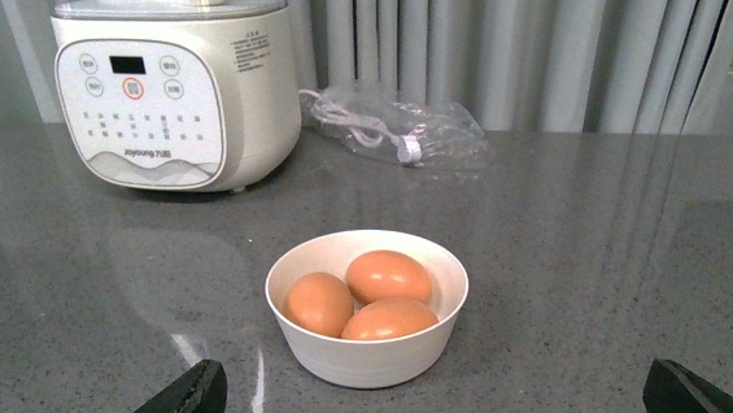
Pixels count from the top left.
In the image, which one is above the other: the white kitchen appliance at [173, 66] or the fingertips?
The white kitchen appliance at [173, 66] appears above the fingertips in the image.
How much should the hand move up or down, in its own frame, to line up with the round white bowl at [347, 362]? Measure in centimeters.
Go 11.3 cm down.
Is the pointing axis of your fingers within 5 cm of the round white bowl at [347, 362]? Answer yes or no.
no
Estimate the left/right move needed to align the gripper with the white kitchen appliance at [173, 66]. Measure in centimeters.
Close to 18.3 cm to the left.
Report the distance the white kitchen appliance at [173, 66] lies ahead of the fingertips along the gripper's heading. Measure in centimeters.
I'd say 37.0 cm.
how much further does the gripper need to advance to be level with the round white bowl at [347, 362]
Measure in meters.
0.131 m ahead.
